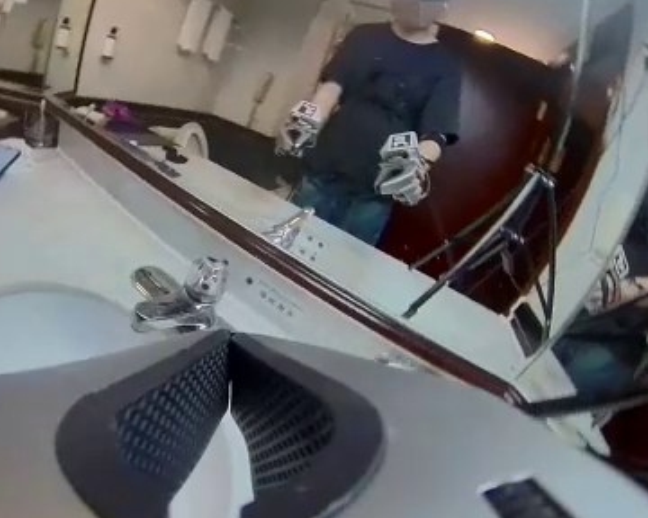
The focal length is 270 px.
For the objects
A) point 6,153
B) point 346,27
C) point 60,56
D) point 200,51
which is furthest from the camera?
point 346,27

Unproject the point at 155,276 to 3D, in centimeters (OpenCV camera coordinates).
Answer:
(-27.4, 4.1, 40.1)

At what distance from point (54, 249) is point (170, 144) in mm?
918

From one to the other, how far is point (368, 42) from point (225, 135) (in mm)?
1356

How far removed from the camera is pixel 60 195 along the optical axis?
1.316 ft

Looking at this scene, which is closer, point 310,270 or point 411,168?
point 310,270

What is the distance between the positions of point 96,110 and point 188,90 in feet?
2.189

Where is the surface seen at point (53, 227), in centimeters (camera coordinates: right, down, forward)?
(-48.3, -2.9, 33.6)

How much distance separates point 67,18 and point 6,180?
0.996 m

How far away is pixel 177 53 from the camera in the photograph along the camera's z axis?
1131 mm

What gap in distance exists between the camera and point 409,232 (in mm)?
1382

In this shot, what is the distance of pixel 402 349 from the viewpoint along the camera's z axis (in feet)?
1.258

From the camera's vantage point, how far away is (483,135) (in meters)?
1.233

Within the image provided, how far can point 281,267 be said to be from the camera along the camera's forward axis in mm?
403

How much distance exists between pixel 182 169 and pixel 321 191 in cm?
53.4

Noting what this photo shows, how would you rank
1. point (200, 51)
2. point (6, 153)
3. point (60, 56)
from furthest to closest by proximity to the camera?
1. point (200, 51)
2. point (60, 56)
3. point (6, 153)

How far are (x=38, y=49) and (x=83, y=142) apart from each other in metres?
0.946

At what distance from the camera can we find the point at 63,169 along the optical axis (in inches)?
18.34

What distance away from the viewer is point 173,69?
46.81 inches

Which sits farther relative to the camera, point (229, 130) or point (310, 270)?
point (229, 130)

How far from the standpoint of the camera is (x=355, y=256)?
2.711 feet

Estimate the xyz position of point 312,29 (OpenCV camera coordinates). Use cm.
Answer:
(2.5, -150.0, 143.6)

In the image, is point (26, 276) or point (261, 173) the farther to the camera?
point (261, 173)
